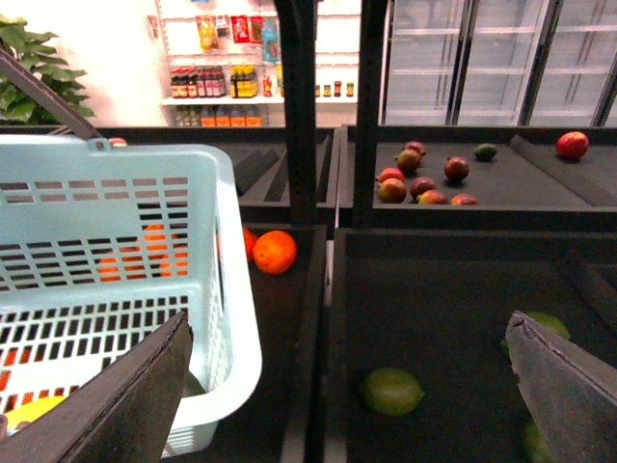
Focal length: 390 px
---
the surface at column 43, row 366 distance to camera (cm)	40
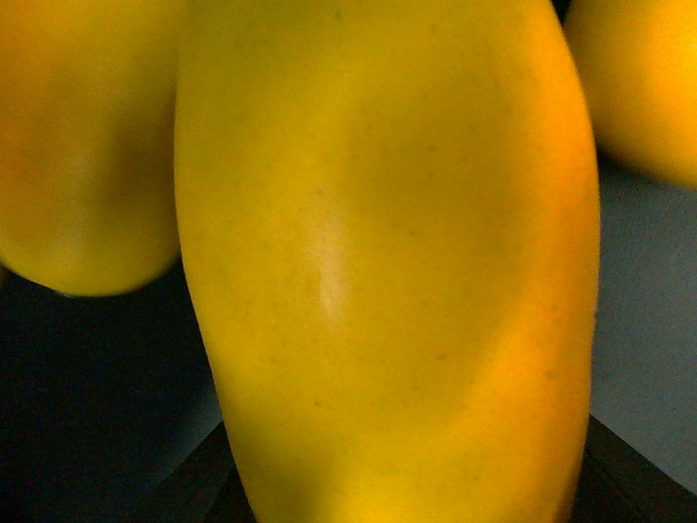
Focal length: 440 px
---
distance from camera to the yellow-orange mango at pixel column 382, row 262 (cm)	5
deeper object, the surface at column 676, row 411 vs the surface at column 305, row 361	surface at column 676, row 411
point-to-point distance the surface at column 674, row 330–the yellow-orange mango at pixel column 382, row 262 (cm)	11
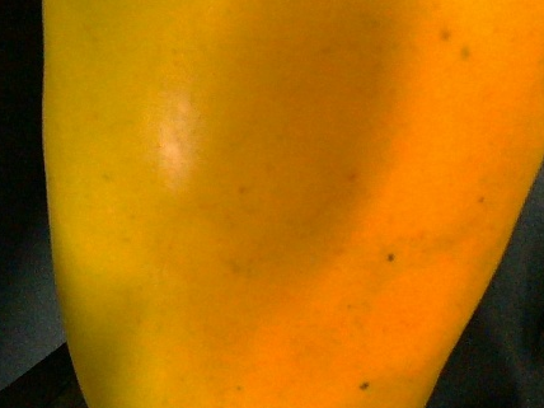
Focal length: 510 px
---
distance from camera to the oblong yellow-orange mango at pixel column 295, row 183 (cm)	5
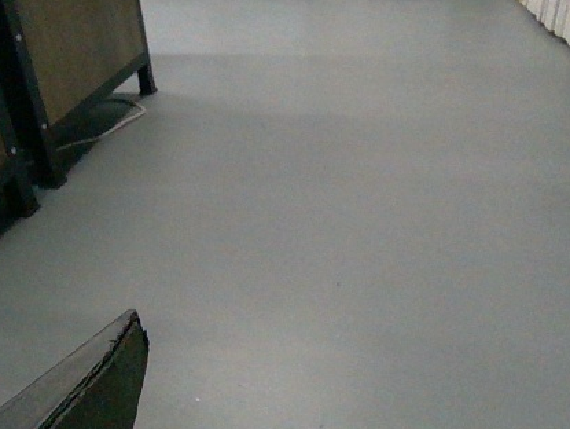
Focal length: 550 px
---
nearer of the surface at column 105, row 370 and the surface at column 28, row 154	surface at column 105, row 370
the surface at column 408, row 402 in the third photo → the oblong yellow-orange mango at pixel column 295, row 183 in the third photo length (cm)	3
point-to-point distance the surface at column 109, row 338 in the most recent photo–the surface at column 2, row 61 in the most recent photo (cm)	121
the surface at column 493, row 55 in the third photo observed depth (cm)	5
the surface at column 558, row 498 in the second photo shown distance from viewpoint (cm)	6
